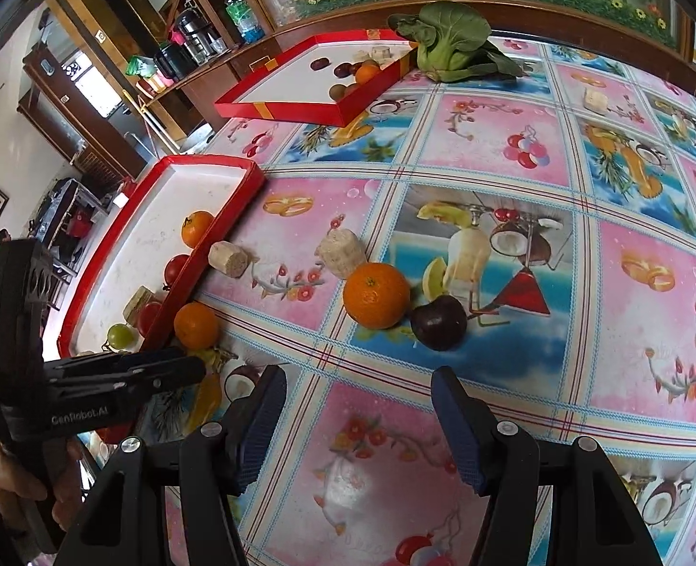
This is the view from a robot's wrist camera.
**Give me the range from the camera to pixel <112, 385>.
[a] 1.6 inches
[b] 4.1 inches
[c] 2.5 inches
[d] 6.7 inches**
b

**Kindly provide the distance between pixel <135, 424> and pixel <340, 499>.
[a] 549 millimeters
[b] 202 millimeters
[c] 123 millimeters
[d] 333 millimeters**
b

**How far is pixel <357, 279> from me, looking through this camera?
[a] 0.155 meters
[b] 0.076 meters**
a

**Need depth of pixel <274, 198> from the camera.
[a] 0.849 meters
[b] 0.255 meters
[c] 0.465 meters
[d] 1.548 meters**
b

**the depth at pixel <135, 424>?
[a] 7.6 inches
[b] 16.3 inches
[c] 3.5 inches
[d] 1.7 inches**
a

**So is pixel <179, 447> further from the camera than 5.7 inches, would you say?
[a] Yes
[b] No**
b

